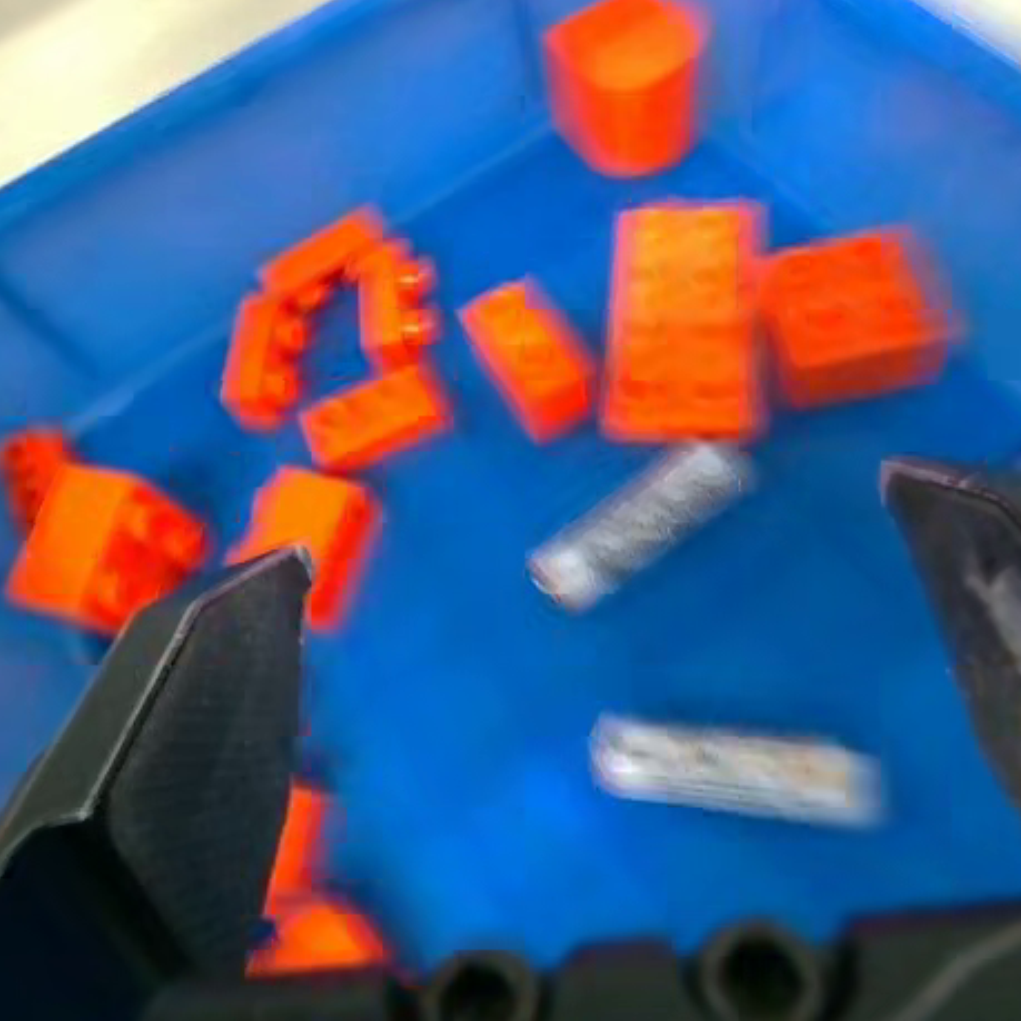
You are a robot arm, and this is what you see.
The breadth of the battery near (695, 481) is about 1.7 cm.
The real-world length of the battery near (695, 481) comes to approximately 5.4 cm.
In camera coordinates, the battery near (695, 481) has a depth of 19.7 cm.
